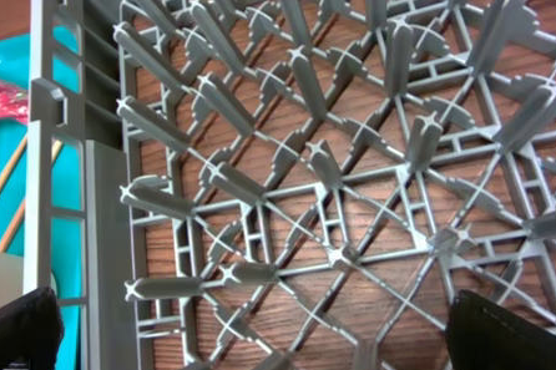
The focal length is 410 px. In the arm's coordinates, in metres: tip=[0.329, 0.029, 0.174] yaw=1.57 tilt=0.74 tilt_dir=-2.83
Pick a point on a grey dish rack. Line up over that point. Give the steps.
Grey dish rack: pixel (355, 126)
Where the gripper would land: (326, 287)
Gap right in the picture ≈ 0.024 m
Gap up in the picture ≈ 0.100 m
Picture right, in the arm's axes = (cos(yaw), sin(yaw)) = (cos(1.57), sin(1.57)) = (0.001, 1.000)
Picture up, in the arm's axes = (-sin(yaw), cos(yaw)) = (-1.000, 0.001)
Move = gap right × picture right + gap up × picture up = 0.024 × (0.001, 1.000) + 0.100 × (-1.000, 0.001) = (-0.100, 0.024) m
Goal = tip + move = (0.329, 0.029) + (-0.100, 0.024) = (0.229, 0.053) m
Distance to move = √((-0.100)² + 0.024²) = 0.103 m
Already lined up (within 0.02 m)? 0.103 ≥ 0.02, so no
